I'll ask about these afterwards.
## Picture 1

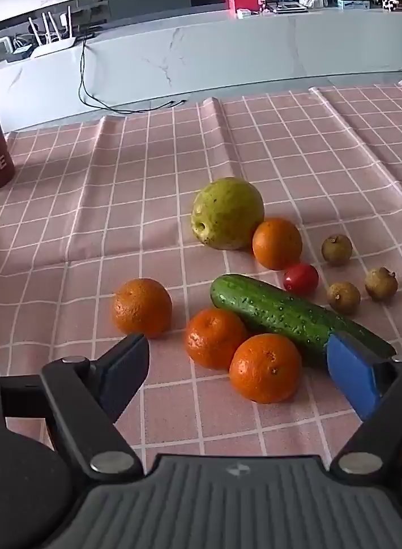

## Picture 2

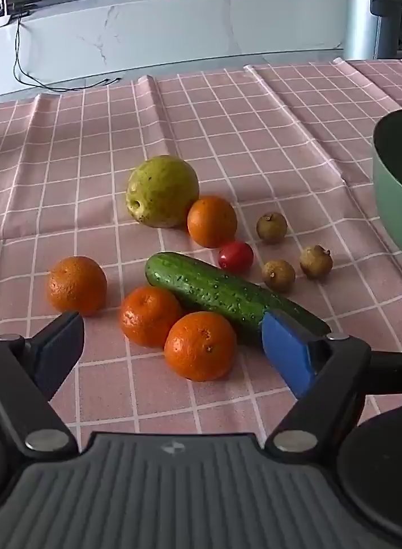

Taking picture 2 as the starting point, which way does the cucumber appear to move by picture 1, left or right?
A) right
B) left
A
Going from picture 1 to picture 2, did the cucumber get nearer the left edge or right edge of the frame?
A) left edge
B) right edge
A
